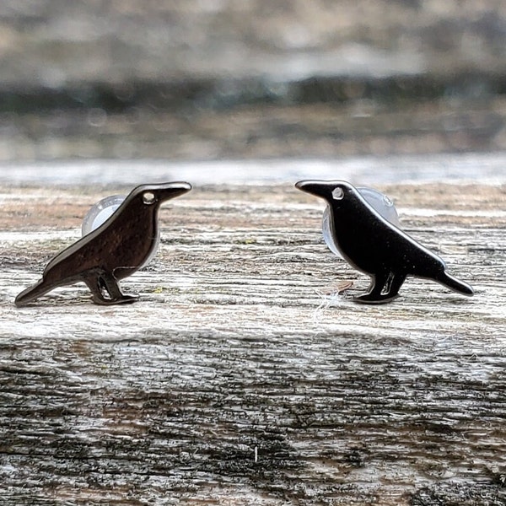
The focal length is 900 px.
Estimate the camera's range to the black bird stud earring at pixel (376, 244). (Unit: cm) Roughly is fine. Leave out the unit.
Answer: 6
